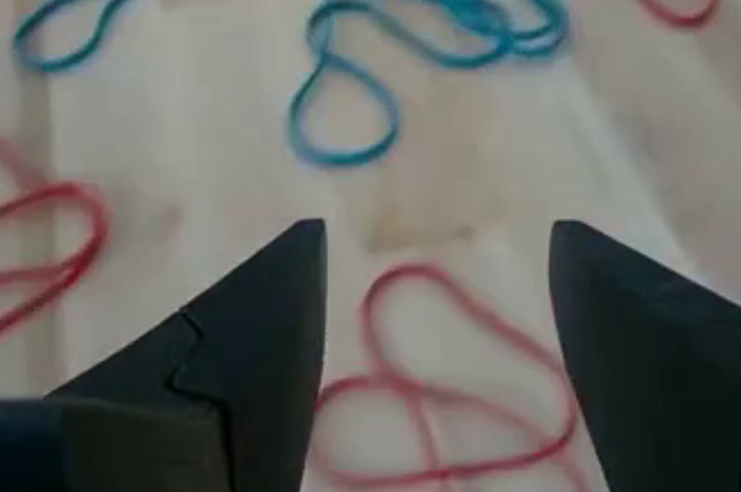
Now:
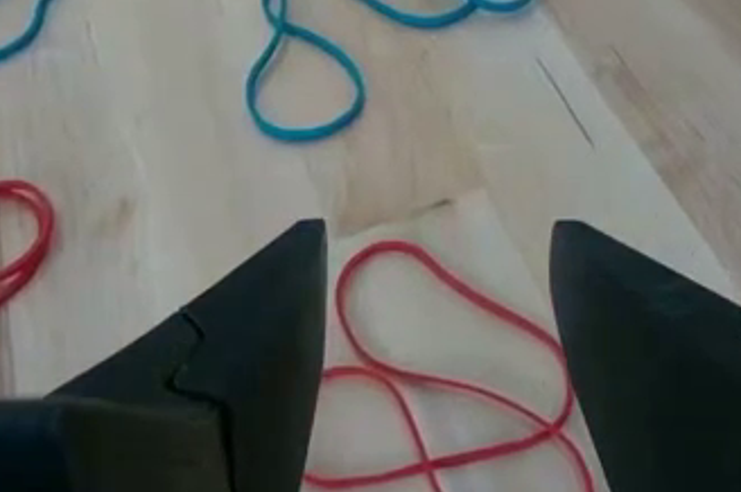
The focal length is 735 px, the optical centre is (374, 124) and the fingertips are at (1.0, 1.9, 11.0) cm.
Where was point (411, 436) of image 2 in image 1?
[425, 445]
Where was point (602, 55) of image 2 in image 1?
[619, 104]
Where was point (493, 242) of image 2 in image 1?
[510, 272]
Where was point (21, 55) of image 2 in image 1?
[82, 65]
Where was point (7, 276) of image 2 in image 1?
[62, 270]
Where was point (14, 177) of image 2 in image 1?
[71, 178]
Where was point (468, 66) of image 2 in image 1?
[496, 106]
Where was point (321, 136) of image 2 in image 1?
[356, 161]
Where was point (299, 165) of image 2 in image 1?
[334, 187]
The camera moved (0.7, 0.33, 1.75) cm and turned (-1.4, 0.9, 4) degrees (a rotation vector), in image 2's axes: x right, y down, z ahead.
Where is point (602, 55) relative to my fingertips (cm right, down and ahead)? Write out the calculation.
Match in image 1: (619, 104)
Lens distortion: small
Corrected for the turn = (619, 104) rotated by (1.4, -0.9, -4) degrees = (604, 70)
Disparity in y = 70 - 55 = 15 px
Pixels from centre = 70 - 124 = -54 px
Depth = (focal length · move down - pixels from centre · move ahead) / disparity = (735 · 0.33 - (-54) · 1.75) / 15 = (242.55 - (-94.5)) / 15 = 337.05 / 15 = 22.5 cm
Right of the camera = (x - centre x) · depth / focal length = (602 - 374) · 22.5 / 735 = 7.0 cm
Down from the camera = (y - centre y) · depth / focal length = (55 - 124) · 22.5 / 735 = -2.1 cm
From the fingertips = (right, down, depth) - fingertips = (7.0, -2.1, 22.5) - (1.0, 1.9, 11.0) = (6.0, -4.0, 11.5) cm
Between the fingers? no
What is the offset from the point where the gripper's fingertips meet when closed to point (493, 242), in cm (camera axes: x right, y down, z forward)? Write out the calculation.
Match in image 1: (510, 272)
Lens distortion: small
Corrected for the turn = (510, 272) rotated by (1.4, -0.9, -4) degrees = (507, 244)
Disparity in x = 507 - 493 = 14 px
Pixels from centre = 507 - 374 = 133 px
Depth = (focal length · move right - pixels from centre · move ahead) / disparity = (735 · 0.7 - 133 · 1.75) / 14 = (514.5 - 232.75) / 14 = 281.75 / 14 = 20.1 cm
Right of the camera = (x - centre x) · depth / focal length = (493 - 374) · 20.1 / 735 = 3.3 cm
Down from the camera = (y - centre y) · depth / focal length = (242 - 124) · 20.1 / 735 = 3.2 cm
From the fingertips = (right, down, depth) - fingertips = (3.3, 3.2, 20.1) - (1.0, 1.9, 11.0) = (2.3, 1.3, 9.1) cm
Between the fingers? no
